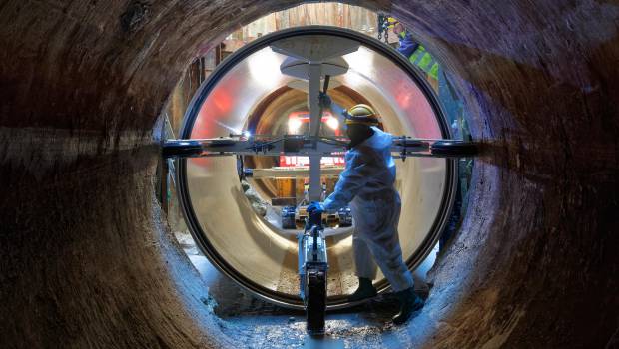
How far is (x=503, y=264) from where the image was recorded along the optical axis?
7.12ft

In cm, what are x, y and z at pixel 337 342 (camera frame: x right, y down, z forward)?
(18, 109, 307)

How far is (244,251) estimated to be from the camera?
398 cm

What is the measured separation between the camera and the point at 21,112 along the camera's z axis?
1.24 m

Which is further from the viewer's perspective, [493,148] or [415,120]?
[415,120]

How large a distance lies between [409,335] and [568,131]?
6.01 feet

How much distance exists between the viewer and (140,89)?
87.4 inches

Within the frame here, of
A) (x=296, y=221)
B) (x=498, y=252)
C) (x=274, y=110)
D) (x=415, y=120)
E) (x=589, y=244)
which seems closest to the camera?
(x=589, y=244)

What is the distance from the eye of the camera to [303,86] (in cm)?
573

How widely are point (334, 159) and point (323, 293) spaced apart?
4928 mm

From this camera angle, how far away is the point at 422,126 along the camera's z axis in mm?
3791

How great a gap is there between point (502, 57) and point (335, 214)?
4087mm

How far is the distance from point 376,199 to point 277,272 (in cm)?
126

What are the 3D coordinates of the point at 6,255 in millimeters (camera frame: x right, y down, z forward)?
(-758, 203, 1185)

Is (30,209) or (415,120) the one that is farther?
(415,120)

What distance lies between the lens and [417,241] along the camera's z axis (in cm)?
357

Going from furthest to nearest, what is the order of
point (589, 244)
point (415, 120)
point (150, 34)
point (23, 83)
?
point (415, 120) → point (150, 34) → point (589, 244) → point (23, 83)

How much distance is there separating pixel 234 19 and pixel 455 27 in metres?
1.21

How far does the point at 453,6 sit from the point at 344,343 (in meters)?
2.12

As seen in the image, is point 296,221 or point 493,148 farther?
point 296,221

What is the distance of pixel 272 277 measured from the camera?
3910mm

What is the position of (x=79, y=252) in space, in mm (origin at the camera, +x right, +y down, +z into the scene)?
(-781, 266, 1607)

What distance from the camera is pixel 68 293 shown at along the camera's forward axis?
1.47 meters
